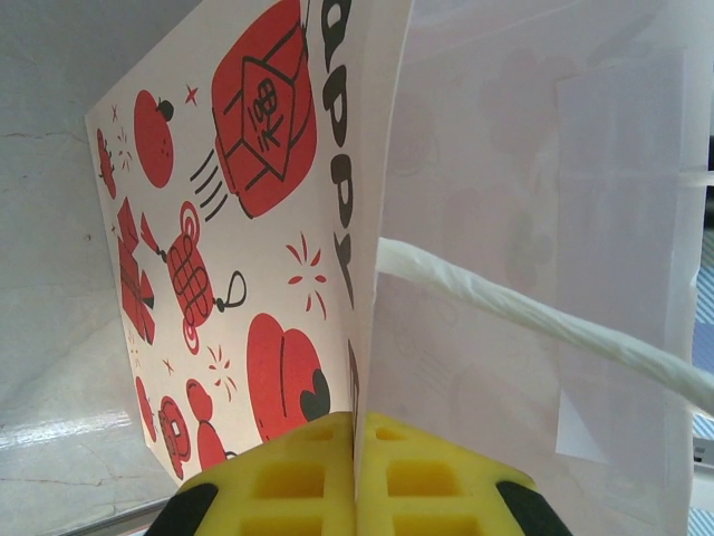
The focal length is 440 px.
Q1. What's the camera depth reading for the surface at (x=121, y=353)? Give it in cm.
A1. 27.3 cm

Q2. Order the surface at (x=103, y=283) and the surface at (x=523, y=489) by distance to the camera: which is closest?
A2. the surface at (x=523, y=489)

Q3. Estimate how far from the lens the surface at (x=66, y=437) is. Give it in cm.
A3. 25.7 cm

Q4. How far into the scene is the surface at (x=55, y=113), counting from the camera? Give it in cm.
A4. 24.3 cm

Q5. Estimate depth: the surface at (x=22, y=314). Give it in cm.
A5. 24.0 cm

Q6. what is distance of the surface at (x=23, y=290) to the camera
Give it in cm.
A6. 23.9 cm

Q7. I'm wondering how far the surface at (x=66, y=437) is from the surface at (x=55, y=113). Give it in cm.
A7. 18.7 cm

